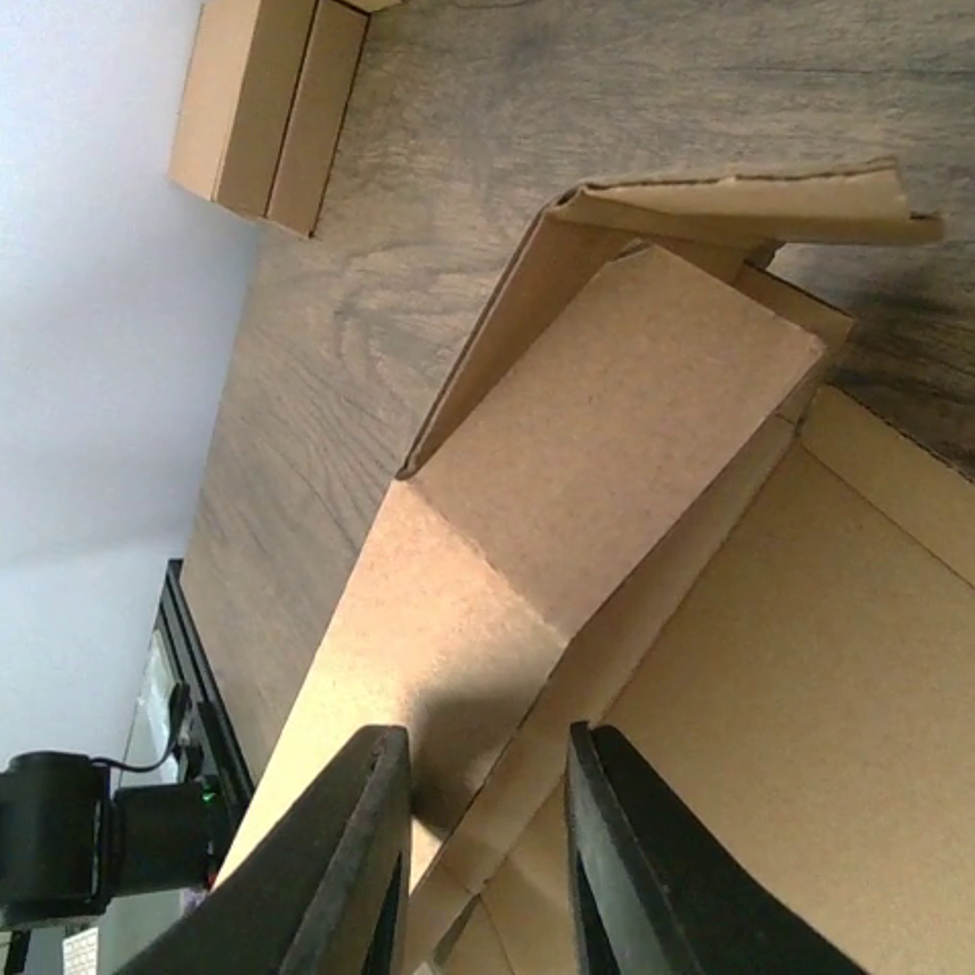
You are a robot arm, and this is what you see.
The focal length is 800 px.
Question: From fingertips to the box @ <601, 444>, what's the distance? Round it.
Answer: 5 centimetres

